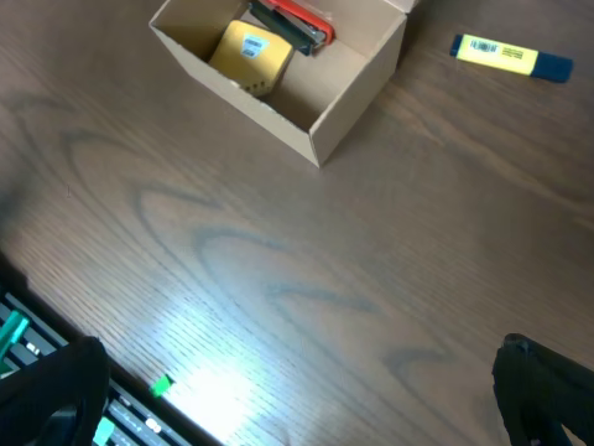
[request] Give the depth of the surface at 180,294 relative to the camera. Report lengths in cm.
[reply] 43.1
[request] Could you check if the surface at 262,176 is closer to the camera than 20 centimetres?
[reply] no
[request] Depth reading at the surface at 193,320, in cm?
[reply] 42.5
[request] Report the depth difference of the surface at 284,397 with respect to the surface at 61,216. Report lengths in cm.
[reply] -6.1
